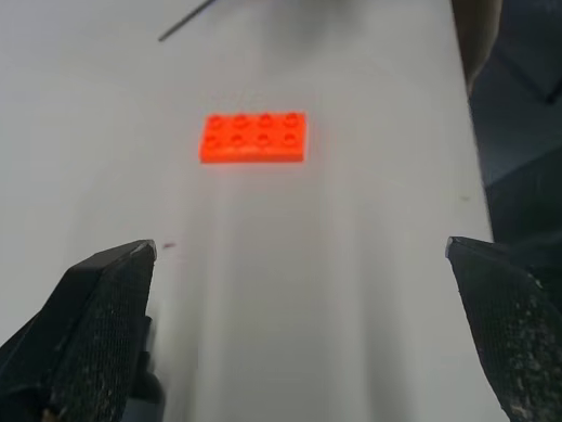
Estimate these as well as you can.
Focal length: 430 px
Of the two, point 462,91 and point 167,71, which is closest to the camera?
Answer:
Pretty sure it's point 462,91.
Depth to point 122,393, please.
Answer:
The depth is 7.7 centimeters.
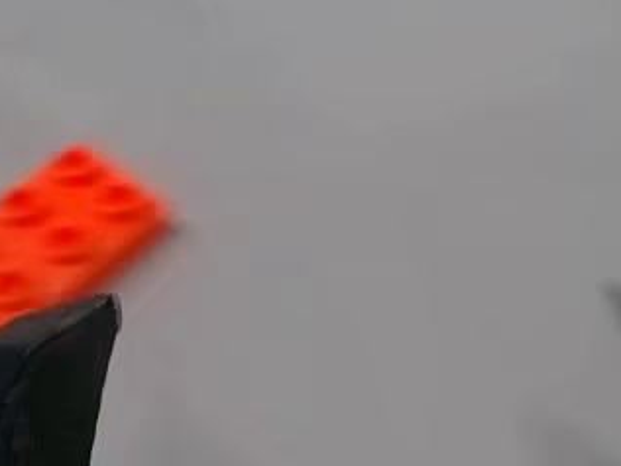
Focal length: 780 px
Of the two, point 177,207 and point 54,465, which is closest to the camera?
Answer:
Pretty sure it's point 54,465.
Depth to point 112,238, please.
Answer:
The depth is 17.1 centimeters.
